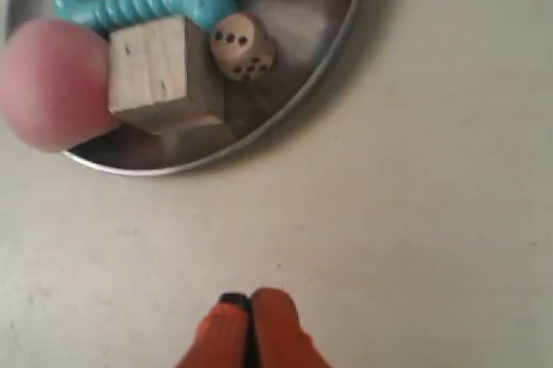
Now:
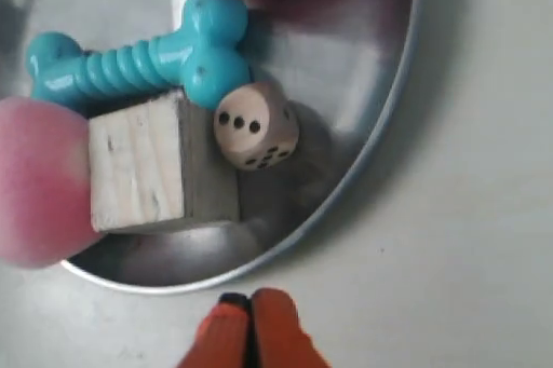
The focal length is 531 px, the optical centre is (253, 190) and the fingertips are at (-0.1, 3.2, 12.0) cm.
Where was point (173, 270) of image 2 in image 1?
[166, 159]
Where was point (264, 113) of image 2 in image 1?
[250, 31]
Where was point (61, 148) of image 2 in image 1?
[86, 52]
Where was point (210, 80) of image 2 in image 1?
[208, 10]
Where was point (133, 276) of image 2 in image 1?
[132, 165]
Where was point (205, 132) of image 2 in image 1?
[203, 45]
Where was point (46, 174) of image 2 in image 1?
[74, 68]
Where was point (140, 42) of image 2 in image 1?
out of view
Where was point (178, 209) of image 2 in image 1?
[182, 93]
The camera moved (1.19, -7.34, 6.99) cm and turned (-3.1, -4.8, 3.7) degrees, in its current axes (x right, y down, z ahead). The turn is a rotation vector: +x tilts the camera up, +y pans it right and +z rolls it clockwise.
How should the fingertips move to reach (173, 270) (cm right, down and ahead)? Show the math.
Match in image 1: (166, 159)
Lens distortion: small
Without the rotation = (166, 159) rotated by (3.1, 4.8, -3.7) degrees = (208, 135)
Disparity in y = 135 − 270 = -135 px
Pixels from centre = 135 − 190 = -55 px
Depth = (focal length × move down − pixels from centre × move ahead) ÷ disparity = (531 × (-7.34) − (-55) × 6.99) ÷ (-135) = (-3897.54 − (-384.45)) ÷ (-135) = -3513.09 ÷ (-135) = 26.0 cm
Right of the camera = (x − centre x) × depth ÷ focal length = (173 − 253) × 26.0 ÷ 531 = -3.9 cm
Down from the camera = (y − centre y) × depth ÷ focal length = (270 − 190) × 26.0 ÷ 531 = 3.9 cm
Offset = (right, down, depth) − fingertips = (-3.9, 3.9, 26.0) − (-0.1, 3.2, 12.0) = (-3.8, 0.7, 14.0) cm
Between the fingers? no
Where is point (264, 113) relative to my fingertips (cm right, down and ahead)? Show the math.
Match in image 1: (250, 31)
Lens distortion: small
Without the rotation = (250, 31) rotated by (3.1, 4.8, -3.7) degrees = (283, -2)
Disparity in y = -2 − 113 = -115 px
Pixels from centre = -2 − 190 = -192 px
Depth = (focal length × move down − pixels from centre × move ahead) ÷ disparity = (531 × (-7.34) − (-192) × 6.99) ÷ (-115) = (-3897.54 − (-1342.08)) ÷ (-115) = -2555.46 ÷ (-115) = 22.2 cm
Right of the camera = (x − centre x) × depth ÷ focal length = (264 − 253) × 22.2 ÷ 531 = 0.5 cm
Down from the camera = (y − centre y) × depth ÷ focal length = (113 − 190) × 22.2 ÷ 531 = -3.2 cm
Offset = (right, down, depth) − fingertips = (0.5, -3.2, 22.2) − (-0.1, 3.2, 12.0) = (0.6, -6.4, 10.2) cm
Between the fingers? no
